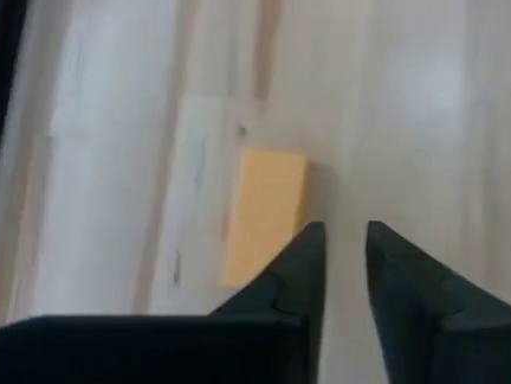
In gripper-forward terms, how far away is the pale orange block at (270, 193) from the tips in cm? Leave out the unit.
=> 6.2
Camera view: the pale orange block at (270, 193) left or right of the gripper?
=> left
